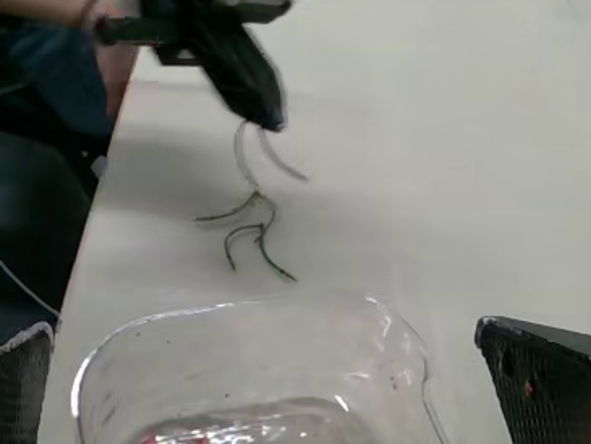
How much distance separates the camera from the spot at pixel (238, 91) (metres)? Round it. Answer in a sentence. Answer: Its depth is about 0.34 metres.
So which is further, the spot at pixel (564, 431) or the spot at pixel (266, 298)? Answer in a sentence. Answer: The farther one is the spot at pixel (266, 298).
Relative to the camera, is the spot at pixel (128, 269) nearer than the spot at pixel (15, 407)? (yes/no) Answer: no
